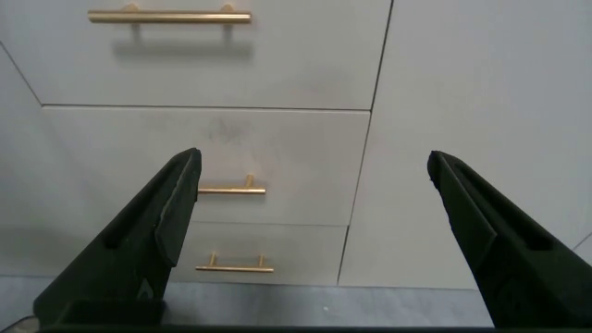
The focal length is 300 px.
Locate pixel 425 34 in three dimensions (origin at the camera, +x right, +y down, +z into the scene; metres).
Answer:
(0.125, -0.125, 0.286)

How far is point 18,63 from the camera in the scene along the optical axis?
1.014 ft

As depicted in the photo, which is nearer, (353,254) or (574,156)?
(574,156)

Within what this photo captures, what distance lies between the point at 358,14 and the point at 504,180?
0.34m

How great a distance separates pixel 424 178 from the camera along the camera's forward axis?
0.43 metres

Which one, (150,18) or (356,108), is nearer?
(150,18)

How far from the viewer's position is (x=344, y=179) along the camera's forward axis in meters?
0.43

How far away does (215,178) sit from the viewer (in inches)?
16.95

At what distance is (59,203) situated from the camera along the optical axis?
0.48 metres

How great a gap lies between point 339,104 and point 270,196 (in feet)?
0.61

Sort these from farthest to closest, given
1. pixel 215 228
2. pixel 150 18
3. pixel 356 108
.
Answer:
pixel 215 228 > pixel 356 108 > pixel 150 18

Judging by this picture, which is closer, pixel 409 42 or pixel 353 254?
pixel 409 42

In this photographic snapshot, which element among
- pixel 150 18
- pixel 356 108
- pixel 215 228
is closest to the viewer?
pixel 150 18

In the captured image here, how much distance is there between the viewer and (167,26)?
0.928ft

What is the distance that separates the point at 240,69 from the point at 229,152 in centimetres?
11.9

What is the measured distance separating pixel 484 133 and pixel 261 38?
0.29 m

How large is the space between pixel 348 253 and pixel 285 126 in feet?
1.08

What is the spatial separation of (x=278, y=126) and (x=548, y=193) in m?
0.43

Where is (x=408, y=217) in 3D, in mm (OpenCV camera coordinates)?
(191, 87, 503)

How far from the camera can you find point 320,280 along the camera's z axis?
66.5 cm

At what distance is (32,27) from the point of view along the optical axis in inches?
11.18

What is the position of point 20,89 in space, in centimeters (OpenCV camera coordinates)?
(-29.9, -8.4, 33.1)

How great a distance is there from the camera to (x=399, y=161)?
0.41m
